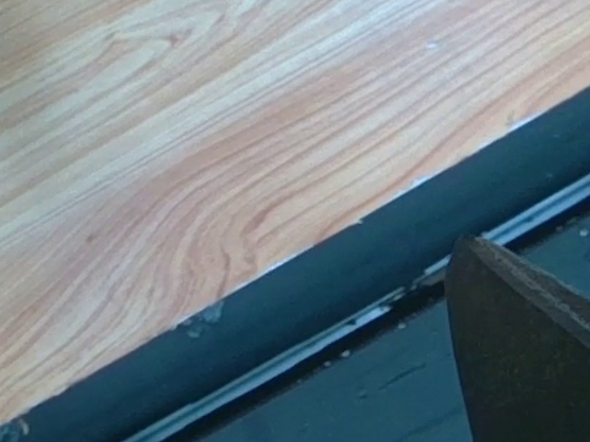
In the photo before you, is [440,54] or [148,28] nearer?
[148,28]

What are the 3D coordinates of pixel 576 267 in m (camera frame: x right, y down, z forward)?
(0.092, 0.015, 0.328)

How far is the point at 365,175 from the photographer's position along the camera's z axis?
0.299m

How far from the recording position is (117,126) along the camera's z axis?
0.274 metres

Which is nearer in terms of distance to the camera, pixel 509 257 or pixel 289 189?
pixel 509 257

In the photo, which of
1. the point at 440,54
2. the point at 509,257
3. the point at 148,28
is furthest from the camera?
the point at 440,54

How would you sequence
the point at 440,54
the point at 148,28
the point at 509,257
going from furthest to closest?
the point at 440,54
the point at 148,28
the point at 509,257

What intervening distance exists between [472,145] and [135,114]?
10.7cm

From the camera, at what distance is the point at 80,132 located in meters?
0.272

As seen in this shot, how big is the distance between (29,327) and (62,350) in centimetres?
1.3

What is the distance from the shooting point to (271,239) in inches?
11.77

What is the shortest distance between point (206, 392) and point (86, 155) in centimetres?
10.0

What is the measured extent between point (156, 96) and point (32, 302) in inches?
2.99

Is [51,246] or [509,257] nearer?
[509,257]

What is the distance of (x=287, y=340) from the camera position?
1.078ft

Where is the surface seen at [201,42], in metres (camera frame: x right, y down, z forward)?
(-0.028, -0.052, 0.271)

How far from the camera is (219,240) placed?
0.967 feet

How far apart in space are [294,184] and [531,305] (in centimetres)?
17.9

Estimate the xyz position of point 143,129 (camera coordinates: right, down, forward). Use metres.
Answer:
(-0.046, -0.028, 0.276)

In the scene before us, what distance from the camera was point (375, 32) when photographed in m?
0.282

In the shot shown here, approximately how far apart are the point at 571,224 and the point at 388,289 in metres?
0.064

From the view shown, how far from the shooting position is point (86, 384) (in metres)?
0.315

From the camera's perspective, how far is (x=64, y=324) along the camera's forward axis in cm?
29.3
